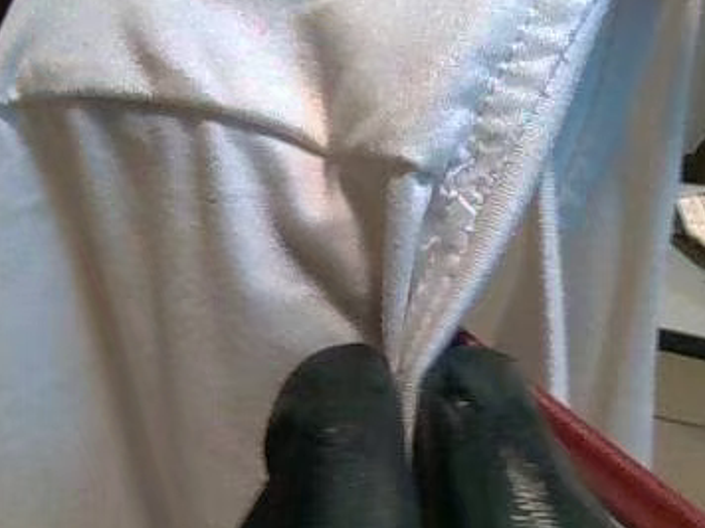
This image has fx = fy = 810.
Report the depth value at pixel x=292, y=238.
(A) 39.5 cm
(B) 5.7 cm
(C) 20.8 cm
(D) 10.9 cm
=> (D) 10.9 cm
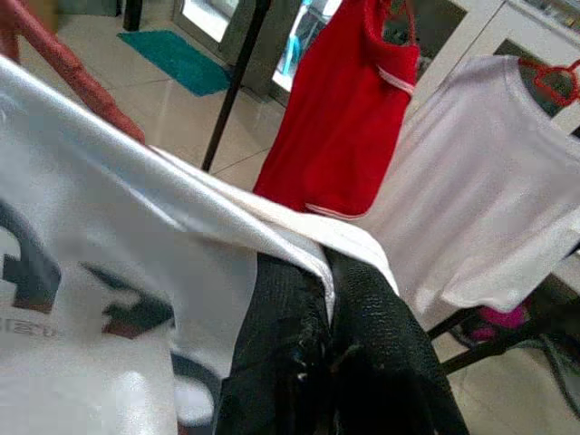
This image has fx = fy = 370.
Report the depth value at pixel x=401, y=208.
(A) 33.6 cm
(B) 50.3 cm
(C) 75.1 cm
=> (C) 75.1 cm
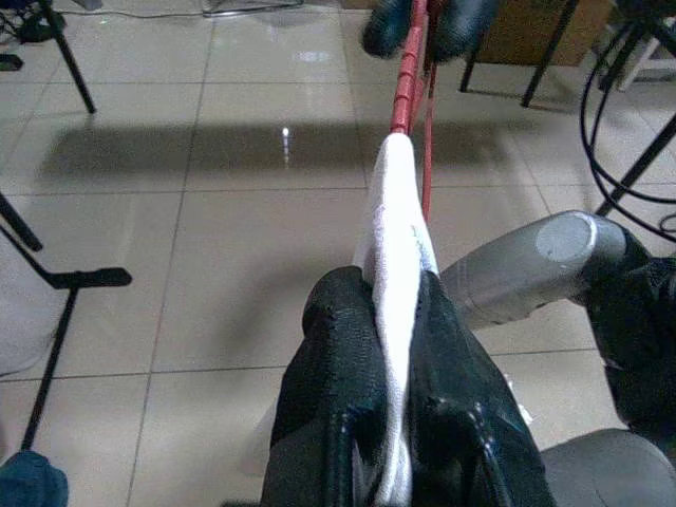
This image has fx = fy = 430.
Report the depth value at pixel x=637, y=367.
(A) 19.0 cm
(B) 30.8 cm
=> (B) 30.8 cm
